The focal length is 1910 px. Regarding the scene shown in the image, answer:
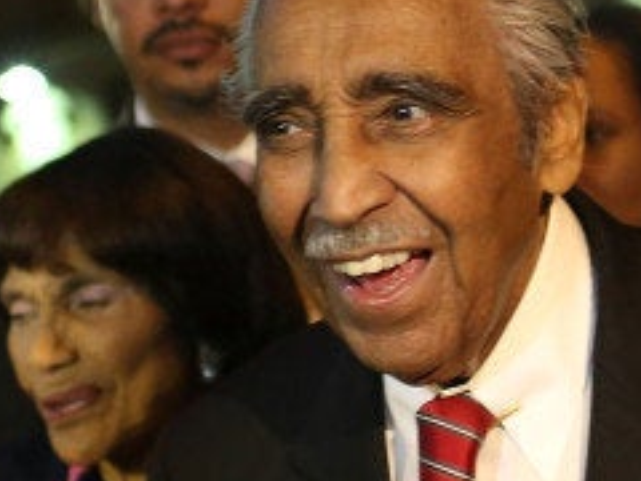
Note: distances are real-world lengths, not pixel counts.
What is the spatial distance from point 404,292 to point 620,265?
299mm

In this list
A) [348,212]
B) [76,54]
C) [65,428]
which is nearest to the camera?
[348,212]

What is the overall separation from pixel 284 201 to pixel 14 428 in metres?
1.50

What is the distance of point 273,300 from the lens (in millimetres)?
3002

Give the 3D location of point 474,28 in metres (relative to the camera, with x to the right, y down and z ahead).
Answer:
(0.16, -0.22, 2.02)

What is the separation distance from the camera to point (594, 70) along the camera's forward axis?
138 inches

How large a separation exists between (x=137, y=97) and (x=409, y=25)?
5.80 feet

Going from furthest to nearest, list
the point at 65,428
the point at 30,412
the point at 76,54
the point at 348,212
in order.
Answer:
the point at 76,54, the point at 30,412, the point at 65,428, the point at 348,212

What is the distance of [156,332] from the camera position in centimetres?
292

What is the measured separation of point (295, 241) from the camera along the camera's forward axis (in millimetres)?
2053

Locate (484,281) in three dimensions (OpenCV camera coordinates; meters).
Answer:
(0.17, 0.04, 2.03)

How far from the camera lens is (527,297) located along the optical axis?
2118 millimetres

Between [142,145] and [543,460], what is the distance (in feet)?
3.68

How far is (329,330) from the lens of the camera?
2363 mm

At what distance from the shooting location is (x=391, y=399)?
2.19 metres

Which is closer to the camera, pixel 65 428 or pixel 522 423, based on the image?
pixel 522 423

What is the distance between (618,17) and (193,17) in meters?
0.85

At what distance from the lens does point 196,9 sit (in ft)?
11.5

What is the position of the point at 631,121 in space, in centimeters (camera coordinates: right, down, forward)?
(57, -22, 352)

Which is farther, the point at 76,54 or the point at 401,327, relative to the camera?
the point at 76,54

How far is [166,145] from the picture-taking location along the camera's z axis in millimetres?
3028

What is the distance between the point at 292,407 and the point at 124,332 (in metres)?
0.69

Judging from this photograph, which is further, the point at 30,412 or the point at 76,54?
the point at 76,54
